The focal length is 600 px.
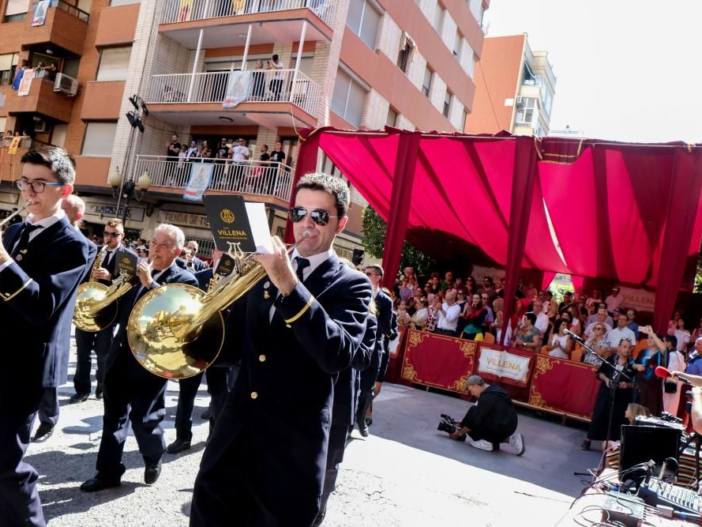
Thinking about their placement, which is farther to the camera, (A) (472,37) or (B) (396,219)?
(A) (472,37)

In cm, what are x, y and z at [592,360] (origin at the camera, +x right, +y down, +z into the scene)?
(406, 163, 1004)

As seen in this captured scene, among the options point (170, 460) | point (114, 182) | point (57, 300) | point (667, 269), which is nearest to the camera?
point (57, 300)

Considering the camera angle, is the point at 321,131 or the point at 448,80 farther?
the point at 448,80

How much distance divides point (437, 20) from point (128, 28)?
12225 mm

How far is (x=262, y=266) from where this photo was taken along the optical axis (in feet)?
7.39

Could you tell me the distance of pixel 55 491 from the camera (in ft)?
13.2

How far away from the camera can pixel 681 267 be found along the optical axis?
856 centimetres

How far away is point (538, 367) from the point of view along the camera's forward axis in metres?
10.4

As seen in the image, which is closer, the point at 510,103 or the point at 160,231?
the point at 160,231

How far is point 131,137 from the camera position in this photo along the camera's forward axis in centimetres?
2048

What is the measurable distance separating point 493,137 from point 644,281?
8555mm

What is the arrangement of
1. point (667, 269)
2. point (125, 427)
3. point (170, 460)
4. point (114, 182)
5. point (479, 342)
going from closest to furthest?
point (125, 427)
point (170, 460)
point (667, 269)
point (479, 342)
point (114, 182)

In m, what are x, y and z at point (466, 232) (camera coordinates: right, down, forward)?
(3.17, -0.85, 16.40)

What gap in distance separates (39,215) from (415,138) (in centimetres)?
836

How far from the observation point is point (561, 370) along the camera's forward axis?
33.5 ft

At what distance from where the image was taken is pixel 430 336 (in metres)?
11.5

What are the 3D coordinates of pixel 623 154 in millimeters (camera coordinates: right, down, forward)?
(4318, -1727, 9460)

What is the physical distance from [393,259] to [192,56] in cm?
1517

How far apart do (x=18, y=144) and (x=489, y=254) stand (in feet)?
62.2

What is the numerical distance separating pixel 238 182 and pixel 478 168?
32.1 ft

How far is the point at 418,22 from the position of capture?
23292 millimetres

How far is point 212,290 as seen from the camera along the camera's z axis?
2.58 m
